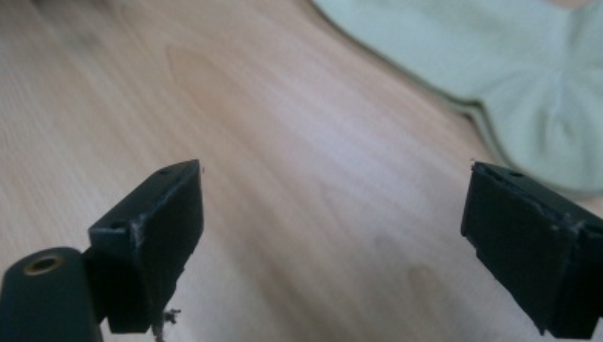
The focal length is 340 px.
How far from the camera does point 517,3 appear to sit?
0.587 ft

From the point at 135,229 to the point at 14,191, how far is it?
13.7cm

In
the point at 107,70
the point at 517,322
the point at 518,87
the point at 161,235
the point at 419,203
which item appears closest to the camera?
the point at 161,235

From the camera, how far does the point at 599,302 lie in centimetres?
6.4

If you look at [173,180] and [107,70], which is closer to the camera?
[173,180]

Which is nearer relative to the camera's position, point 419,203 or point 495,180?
point 495,180

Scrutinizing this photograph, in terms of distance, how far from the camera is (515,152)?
14.2 cm

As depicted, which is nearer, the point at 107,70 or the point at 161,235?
the point at 161,235

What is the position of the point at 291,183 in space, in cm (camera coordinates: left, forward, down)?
(0.4, 14.4, 0.5)

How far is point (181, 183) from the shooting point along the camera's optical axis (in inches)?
3.22

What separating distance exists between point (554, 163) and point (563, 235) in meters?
0.09

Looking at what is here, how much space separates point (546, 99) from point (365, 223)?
10.4 cm

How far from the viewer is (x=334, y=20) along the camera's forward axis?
19.1cm

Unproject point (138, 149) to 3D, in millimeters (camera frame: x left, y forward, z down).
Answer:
(79, 160, -10)

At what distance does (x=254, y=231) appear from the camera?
0.14m

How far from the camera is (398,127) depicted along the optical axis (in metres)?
0.15

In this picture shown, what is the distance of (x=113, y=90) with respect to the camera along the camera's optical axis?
18.1cm

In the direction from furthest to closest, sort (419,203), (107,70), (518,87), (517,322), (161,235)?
1. (107,70)
2. (518,87)
3. (419,203)
4. (517,322)
5. (161,235)

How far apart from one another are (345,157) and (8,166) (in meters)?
0.16

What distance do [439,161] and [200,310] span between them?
0.11 metres

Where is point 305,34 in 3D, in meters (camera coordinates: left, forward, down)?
(-0.002, 0.189, -0.077)

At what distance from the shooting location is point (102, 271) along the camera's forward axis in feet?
0.21

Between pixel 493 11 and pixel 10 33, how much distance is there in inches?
11.67
